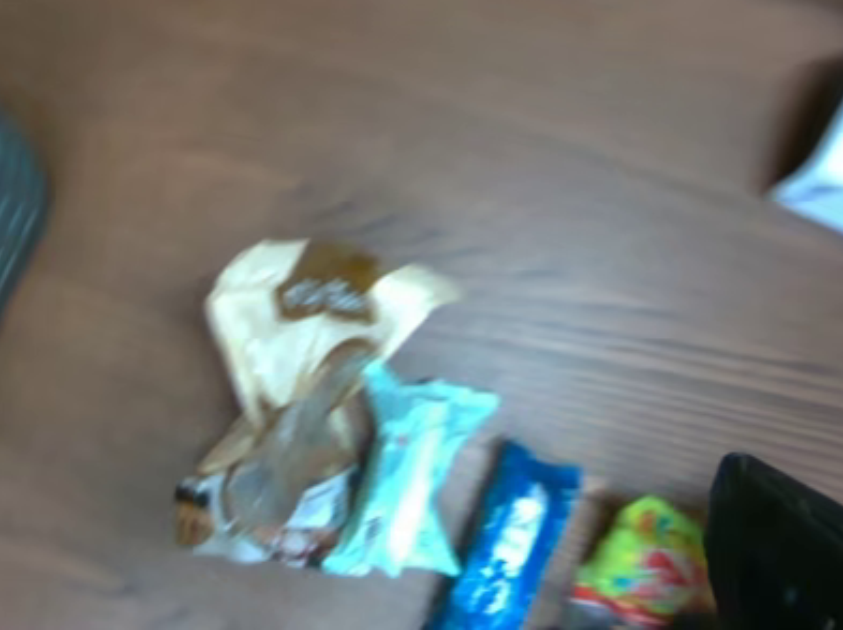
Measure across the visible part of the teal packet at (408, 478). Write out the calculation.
Real span ≈ 11.2 cm
Edges: (386, 572), (432, 382)
Apparent span = √((432 − 386)² + (572 − 382)²) = 195 px
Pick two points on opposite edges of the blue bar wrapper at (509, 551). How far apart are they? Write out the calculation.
Real span ≈ 4.3 cm
Edges: (474, 536), (543, 566)
Apparent span = √((543 − 474)² + (566 − 536)²) = 75 px
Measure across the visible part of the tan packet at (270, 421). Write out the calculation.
Real span ≈ 18.3 cm
Edges: (207, 551), (356, 249)
Apparent span = √((356 − 207)² + (551 − 249)²) = 337 px
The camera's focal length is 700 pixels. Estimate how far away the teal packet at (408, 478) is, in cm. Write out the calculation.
Distance = focal length × real span ÷ apparent span = 700 × 11.2 ÷ 195 = 40.2 cm
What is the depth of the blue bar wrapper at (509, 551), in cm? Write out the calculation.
Distance = focal length × real span ÷ apparent span = 700 × 4.3 ÷ 75 = 40.1 cm
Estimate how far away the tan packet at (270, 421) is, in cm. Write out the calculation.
Distance = focal length × real span ÷ apparent span = 700 × 18.3 ÷ 337 = 38.0 cm
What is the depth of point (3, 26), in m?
0.502
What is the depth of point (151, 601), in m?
0.437
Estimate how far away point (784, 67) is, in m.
0.490
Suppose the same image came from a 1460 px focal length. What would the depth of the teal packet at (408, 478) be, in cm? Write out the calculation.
Distance = focal length × real span ÷ apparent span = 1460 × 11.2 ÷ 195 = 83.9 cm
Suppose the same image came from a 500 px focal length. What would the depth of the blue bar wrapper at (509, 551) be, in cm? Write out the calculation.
Distance = focal length × real span ÷ apparent span = 500 × 4.3 ÷ 75 = 28.7 cm
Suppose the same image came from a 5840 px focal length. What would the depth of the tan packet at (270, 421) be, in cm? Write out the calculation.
Distance = focal length × real span ÷ apparent span = 5840 × 18.3 ÷ 337 = 317.1 cm
